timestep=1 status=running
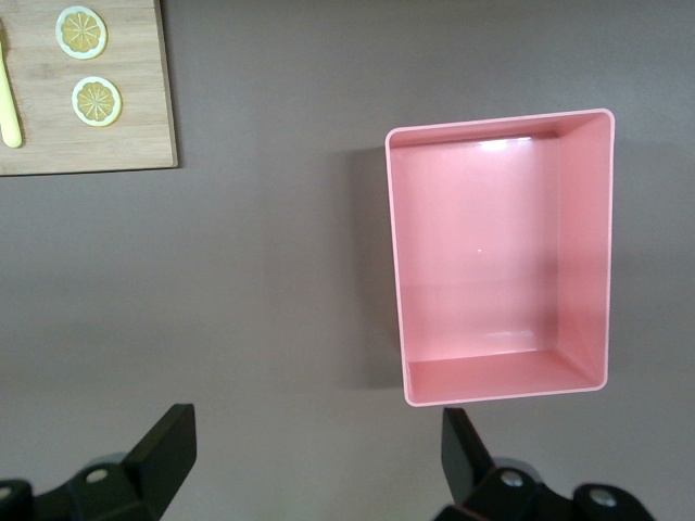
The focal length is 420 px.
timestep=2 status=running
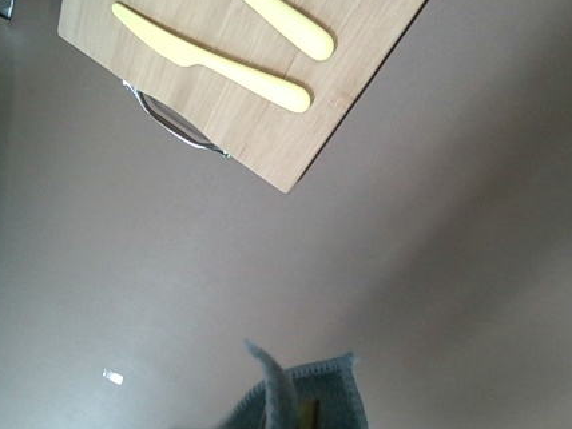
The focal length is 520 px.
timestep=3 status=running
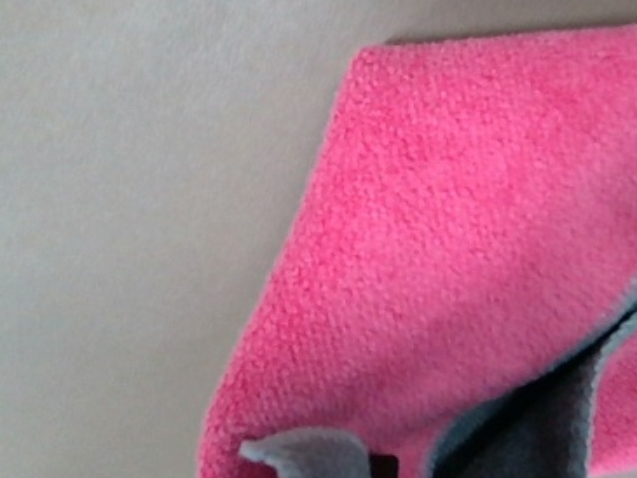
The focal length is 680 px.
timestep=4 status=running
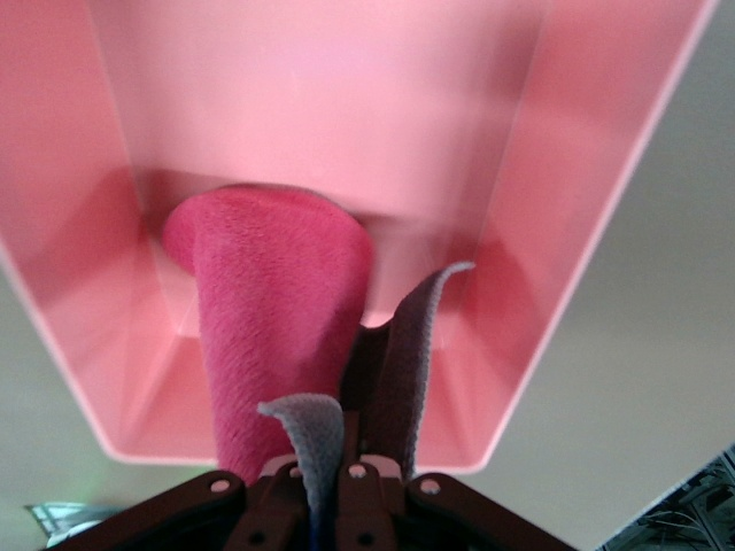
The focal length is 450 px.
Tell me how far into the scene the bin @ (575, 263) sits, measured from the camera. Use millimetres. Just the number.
183
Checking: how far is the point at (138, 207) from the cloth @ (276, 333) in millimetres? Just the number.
144
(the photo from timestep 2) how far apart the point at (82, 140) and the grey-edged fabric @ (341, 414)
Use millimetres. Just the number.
463
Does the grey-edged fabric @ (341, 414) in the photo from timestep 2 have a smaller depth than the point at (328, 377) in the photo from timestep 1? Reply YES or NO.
YES
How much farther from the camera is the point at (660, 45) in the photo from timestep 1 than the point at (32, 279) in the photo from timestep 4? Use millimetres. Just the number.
319
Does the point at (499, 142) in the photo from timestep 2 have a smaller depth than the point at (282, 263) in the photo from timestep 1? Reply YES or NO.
YES
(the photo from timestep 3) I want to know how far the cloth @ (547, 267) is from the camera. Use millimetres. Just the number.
148
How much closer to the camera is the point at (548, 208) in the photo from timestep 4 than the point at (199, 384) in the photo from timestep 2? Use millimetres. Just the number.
529
